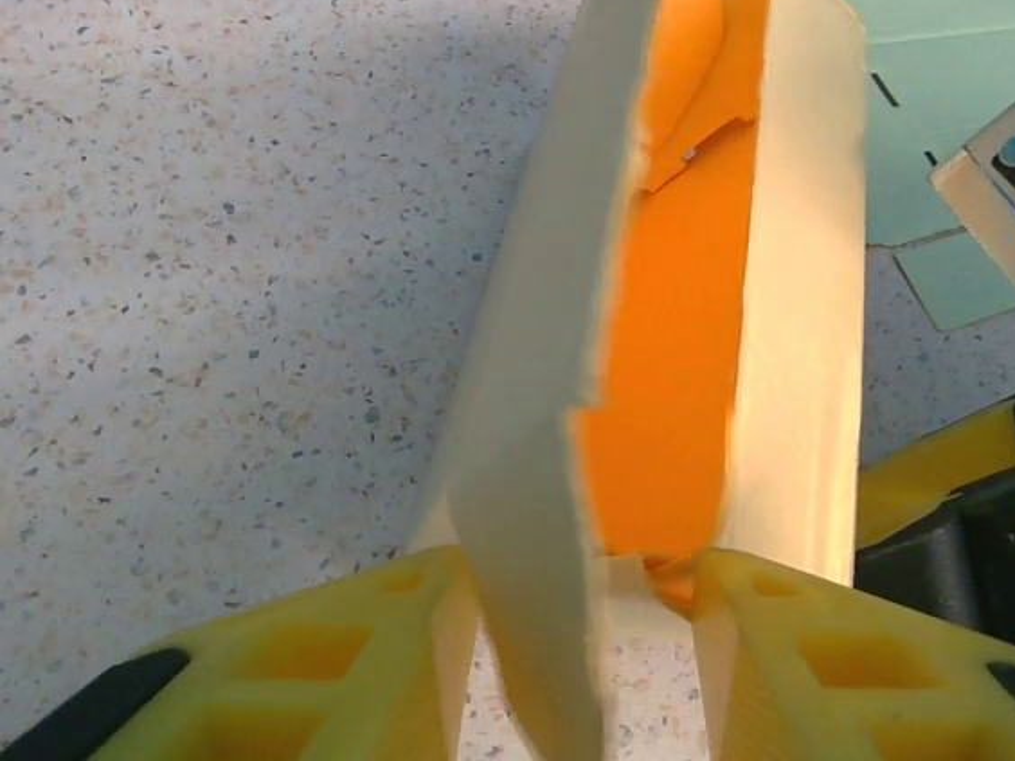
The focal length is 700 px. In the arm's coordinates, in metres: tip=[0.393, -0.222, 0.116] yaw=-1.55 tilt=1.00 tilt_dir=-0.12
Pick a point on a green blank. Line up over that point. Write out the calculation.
Green blank: at (954, 42)
Where the gripper would land: (585, 585)
Gap right in the picture ≈ 0.202 m
Gap up in the picture ≈ 0.273 m
Picture right, in the arm's axes = (cos(yaw), sin(yaw)) = (cos(-1.55), sin(-1.55)) = (0.021, -1.000)
Picture up, in the arm's axes = (-sin(yaw), cos(yaw)) = (1.000, 0.021)
Move = gap right · picture right + gap up · picture up = 0.202 · (0.021, -1.000) + 0.273 · (1.000, 0.021) = (0.277, -0.196) m
Goal = tip + move = (0.393, -0.222) + (0.277, -0.196) = (0.670, -0.418) m
Length of the move = √(0.277² + (-0.196)²) = 0.339 m
Already lined up (within 0.02 m)? 0.339 ≥ 0.02, so no
